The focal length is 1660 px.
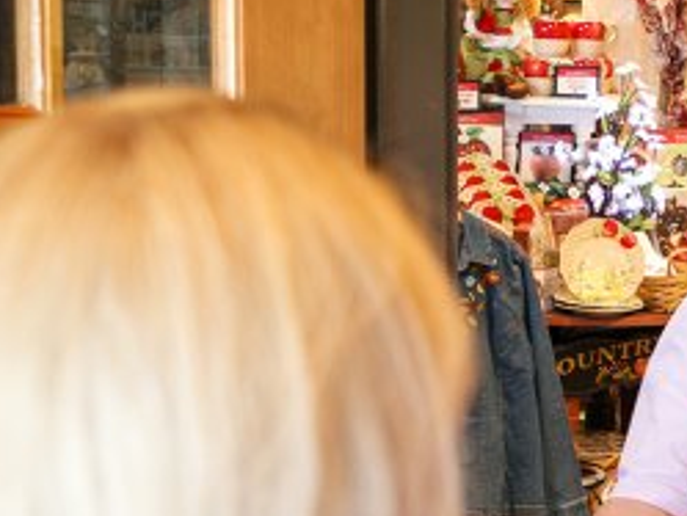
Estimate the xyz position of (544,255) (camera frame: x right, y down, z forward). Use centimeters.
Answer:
(58, -1, 476)

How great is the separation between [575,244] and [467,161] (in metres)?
0.41

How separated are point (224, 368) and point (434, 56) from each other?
1.60 m

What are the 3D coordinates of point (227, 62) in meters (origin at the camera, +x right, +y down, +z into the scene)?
(-0.13, -0.22, 1.91)

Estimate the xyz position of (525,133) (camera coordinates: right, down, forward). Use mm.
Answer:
(553, -378, 5038)

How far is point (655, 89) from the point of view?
6189 millimetres

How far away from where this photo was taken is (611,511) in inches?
82.2

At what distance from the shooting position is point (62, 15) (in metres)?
1.79

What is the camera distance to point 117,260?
721mm

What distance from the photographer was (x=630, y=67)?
214 inches

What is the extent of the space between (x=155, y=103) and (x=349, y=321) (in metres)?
0.14

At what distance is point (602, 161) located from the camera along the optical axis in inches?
193

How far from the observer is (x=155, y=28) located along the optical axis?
6.26ft

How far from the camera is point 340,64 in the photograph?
199 cm

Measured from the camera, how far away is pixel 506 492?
3764mm

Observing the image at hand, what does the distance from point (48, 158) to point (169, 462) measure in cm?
15
